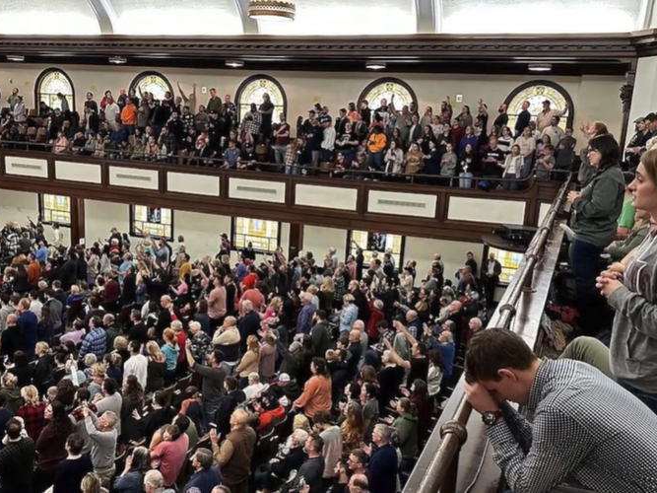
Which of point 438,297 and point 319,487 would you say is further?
point 438,297

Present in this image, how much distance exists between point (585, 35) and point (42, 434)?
11524 millimetres

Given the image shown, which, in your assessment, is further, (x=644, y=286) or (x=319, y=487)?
(x=319, y=487)

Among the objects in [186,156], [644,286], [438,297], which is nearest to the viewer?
[644,286]

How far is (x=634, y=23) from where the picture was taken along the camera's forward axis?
38.6 ft

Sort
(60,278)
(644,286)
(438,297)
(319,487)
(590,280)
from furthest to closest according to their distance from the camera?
(60,278) → (438,297) → (319,487) → (590,280) → (644,286)

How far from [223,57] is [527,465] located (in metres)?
15.0

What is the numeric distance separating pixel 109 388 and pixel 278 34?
422 inches

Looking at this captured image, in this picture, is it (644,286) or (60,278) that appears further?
(60,278)

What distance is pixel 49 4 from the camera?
54.3 ft

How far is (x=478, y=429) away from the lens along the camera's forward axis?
2593 mm

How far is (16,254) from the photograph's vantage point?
14.9 m

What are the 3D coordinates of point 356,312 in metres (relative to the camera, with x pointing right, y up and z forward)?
(0.42, -1.00, 9.18)

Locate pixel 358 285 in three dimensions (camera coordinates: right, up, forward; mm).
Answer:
(490, -647, 10014)

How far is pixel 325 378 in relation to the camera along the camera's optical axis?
6.81 metres

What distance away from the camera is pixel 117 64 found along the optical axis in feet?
59.9

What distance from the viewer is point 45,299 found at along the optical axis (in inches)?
387

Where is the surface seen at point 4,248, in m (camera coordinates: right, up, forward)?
(-8.85, -0.07, 16.34)

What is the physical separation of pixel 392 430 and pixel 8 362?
5.58 metres

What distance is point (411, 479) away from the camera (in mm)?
1975

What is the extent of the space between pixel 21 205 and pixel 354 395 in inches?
670

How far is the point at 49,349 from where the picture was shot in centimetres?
820

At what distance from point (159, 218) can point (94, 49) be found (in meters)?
5.08
